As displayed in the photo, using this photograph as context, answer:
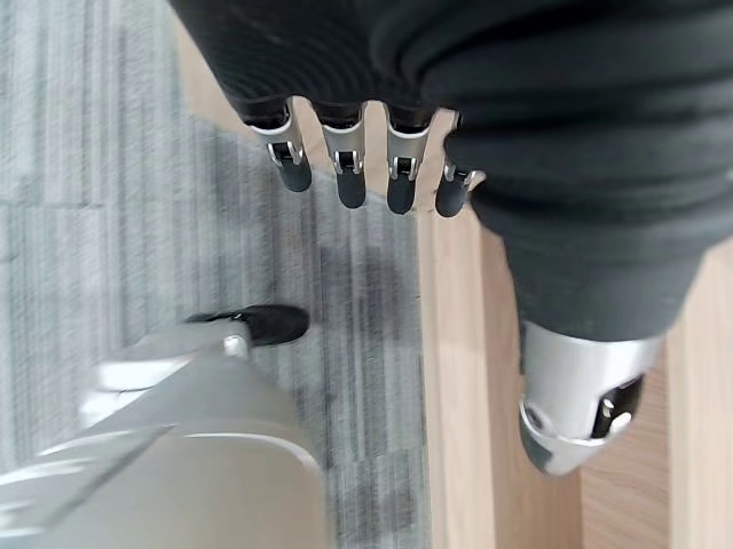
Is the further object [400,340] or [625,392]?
[400,340]

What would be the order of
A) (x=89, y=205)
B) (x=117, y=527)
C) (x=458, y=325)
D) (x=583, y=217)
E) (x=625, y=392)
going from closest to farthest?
1. (x=583, y=217)
2. (x=625, y=392)
3. (x=117, y=527)
4. (x=89, y=205)
5. (x=458, y=325)

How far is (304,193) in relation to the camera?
612 mm

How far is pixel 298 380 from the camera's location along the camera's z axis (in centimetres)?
60.2

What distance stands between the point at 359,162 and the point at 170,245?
479 mm

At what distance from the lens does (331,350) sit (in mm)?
624

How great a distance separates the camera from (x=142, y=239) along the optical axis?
0.529 metres

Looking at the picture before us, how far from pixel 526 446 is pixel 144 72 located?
685mm

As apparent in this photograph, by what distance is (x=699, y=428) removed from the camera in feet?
0.982

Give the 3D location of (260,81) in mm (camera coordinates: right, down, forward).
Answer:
(-25, -47, 80)

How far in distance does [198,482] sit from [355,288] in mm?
523

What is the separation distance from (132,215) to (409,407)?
21.81 inches

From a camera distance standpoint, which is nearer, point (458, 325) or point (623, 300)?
point (623, 300)

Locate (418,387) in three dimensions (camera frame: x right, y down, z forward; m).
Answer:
(0.086, 0.177, 0.686)

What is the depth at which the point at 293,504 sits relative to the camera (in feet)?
0.446

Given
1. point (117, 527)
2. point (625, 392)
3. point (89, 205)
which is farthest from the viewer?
point (89, 205)

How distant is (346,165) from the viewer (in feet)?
0.547

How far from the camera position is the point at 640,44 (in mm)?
41

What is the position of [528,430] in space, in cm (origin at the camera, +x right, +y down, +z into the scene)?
(4.3, 3.8, 10.0)

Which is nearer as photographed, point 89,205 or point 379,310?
point 89,205

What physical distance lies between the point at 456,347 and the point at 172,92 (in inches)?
24.09

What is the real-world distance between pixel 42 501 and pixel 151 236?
499mm

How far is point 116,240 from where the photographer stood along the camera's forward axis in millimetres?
517
